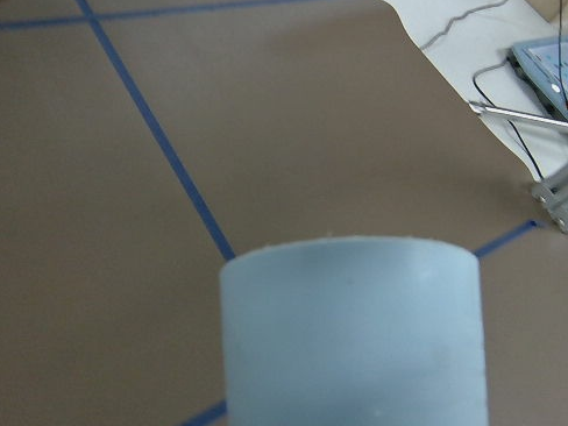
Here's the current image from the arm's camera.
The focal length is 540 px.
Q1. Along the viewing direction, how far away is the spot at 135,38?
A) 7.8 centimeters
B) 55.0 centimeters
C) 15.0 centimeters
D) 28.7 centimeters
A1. B

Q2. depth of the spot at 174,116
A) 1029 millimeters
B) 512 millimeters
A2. B

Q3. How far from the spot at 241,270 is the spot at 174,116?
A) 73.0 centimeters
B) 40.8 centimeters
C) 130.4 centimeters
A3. B

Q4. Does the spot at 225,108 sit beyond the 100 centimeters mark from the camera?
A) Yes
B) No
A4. B

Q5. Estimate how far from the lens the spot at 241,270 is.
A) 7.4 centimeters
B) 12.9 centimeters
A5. B

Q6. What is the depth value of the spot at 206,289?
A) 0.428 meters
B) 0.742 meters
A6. A

